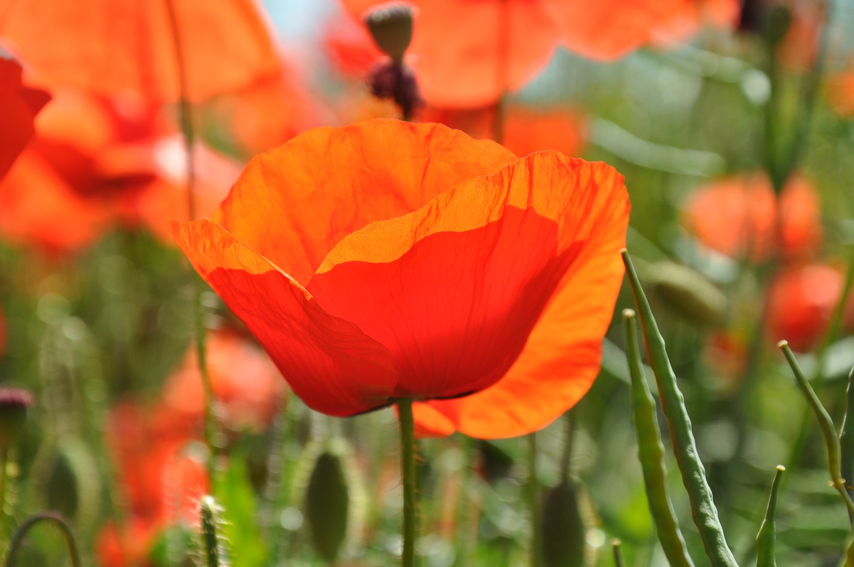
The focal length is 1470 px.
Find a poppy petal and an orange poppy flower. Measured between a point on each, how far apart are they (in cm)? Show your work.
Poppy petal: pixel (468, 270), depth ≈ 22.6 cm
Orange poppy flower: pixel (418, 270), depth ≈ 22.3 cm
Gap in the image plane ≈ 0.8 cm
Depth gap = 22.6 - 22.3 = 0.3 cm
Distance = √(gap in the image plane² + depth gap²) = √(0.8² + 0.3²) = 0.9 cm
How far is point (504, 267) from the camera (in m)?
0.230
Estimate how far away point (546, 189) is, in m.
0.223
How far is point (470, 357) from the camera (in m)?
0.233
